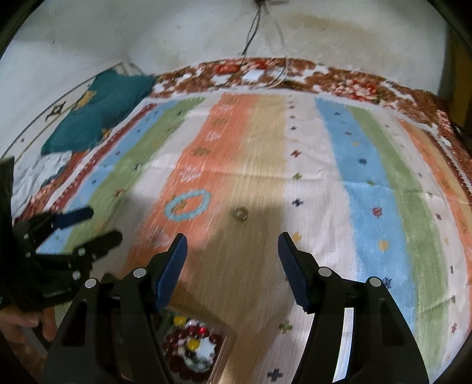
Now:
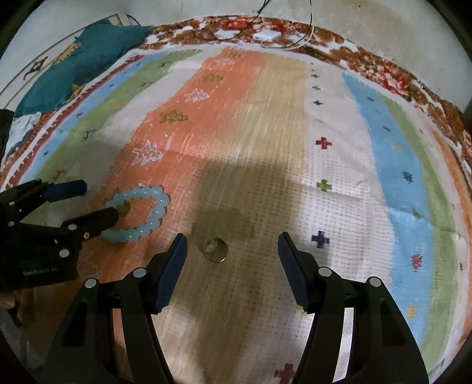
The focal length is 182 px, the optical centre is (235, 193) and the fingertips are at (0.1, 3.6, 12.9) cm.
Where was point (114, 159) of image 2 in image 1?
[166, 179]
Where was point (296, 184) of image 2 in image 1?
[279, 179]
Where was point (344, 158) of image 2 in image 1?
[311, 159]
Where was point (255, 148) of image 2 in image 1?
[255, 163]
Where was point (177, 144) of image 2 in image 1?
[209, 166]
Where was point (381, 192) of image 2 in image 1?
[338, 174]
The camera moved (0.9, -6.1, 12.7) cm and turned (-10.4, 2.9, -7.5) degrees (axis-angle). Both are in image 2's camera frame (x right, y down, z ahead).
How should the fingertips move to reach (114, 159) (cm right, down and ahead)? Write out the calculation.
In image 1: (166, 179)
Lens distortion: too large to triangulate
Depth ≈ 18.1 cm
Right of the camera ≈ -14.6 cm
Down from the camera ≈ -4.0 cm
From the fingertips = (right, down, depth) - fingertips = (-14.6, -4.0, 18.1) - (0.1, 3.6, 12.9) = (-14.7, -7.6, 5.2) cm
If I closed now, would that point be between the fingertips? no
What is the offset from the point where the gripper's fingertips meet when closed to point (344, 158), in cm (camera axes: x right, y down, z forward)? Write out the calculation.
In image 1: (311, 159)
Lens distortion: too large to triangulate
Depth ≈ 18.2 cm
Right of the camera ≈ 12.8 cm
Down from the camera ≈ -4.1 cm
From the fingertips = (right, down, depth) - fingertips = (12.8, -4.1, 18.2) - (0.1, 3.6, 12.9) = (12.7, -7.7, 5.3) cm
If I closed now, would that point be between the fingertips? no
